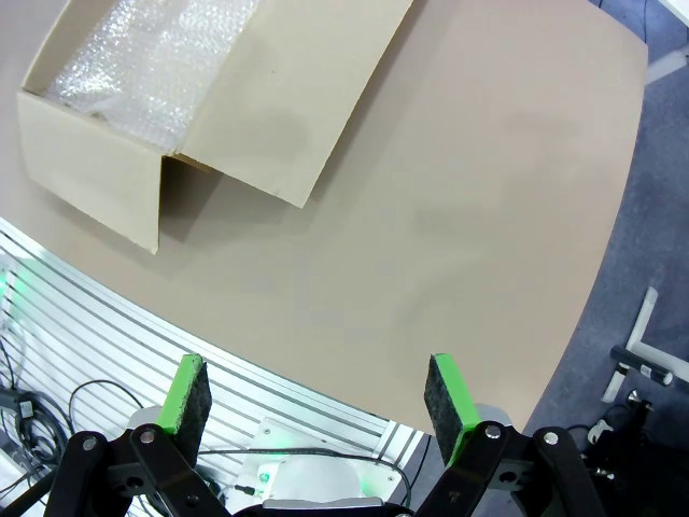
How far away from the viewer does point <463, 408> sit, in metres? Close to 0.104 m.
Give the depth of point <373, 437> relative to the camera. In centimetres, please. Looks like 57.4 cm.
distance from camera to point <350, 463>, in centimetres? It's 55.9 cm away.
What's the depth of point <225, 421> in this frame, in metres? 0.579 m from the camera.
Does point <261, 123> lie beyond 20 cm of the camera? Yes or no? Yes
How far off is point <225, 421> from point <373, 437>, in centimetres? Around 24.0 cm, point to point.
